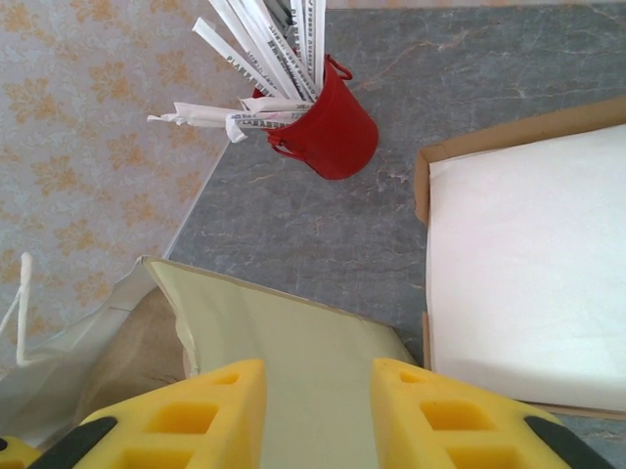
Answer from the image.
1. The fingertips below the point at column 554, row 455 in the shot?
No.
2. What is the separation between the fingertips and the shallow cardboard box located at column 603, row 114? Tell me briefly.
roughly 0.308 metres
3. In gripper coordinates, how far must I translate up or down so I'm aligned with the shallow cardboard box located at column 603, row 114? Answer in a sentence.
Move 0.027 metres up.
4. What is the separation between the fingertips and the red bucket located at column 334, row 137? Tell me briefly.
roughly 0.320 metres
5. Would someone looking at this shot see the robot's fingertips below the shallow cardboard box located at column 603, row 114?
Yes.
